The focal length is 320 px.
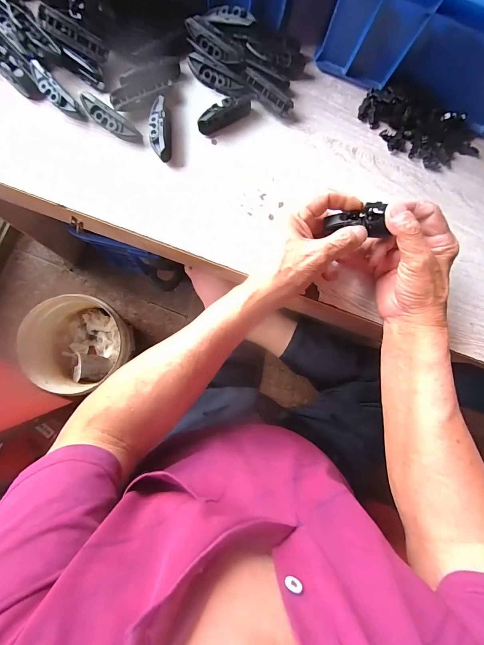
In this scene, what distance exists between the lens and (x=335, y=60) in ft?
1.28

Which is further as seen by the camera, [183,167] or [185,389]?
[183,167]

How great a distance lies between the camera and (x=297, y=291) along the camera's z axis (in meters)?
0.30

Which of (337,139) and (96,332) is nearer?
(337,139)

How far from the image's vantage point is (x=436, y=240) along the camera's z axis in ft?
1.03

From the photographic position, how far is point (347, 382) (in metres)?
0.61

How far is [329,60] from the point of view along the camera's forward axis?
394 millimetres

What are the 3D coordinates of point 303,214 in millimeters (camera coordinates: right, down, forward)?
(59, -102, 301)

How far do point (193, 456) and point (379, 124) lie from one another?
463mm

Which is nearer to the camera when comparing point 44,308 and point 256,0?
point 256,0

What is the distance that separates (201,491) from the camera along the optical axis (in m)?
0.30

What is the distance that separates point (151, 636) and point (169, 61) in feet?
1.62

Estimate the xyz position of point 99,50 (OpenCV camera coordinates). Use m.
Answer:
(-0.158, -0.302, 0.351)

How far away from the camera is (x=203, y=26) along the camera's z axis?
35.0 centimetres

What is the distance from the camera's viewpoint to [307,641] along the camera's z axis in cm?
17.3

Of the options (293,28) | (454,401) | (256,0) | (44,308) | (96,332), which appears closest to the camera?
(454,401)

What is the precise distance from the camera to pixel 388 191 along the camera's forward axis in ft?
1.29

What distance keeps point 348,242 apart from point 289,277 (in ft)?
0.22

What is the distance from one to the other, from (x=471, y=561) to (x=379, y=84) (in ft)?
1.69

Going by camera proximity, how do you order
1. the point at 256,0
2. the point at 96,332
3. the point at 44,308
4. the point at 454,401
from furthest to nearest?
the point at 96,332 → the point at 44,308 → the point at 256,0 → the point at 454,401

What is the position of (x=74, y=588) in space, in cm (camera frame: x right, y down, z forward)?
(-9.5, 15.1, 17.9)

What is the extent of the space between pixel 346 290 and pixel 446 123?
0.809 feet

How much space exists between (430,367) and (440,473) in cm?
9.5
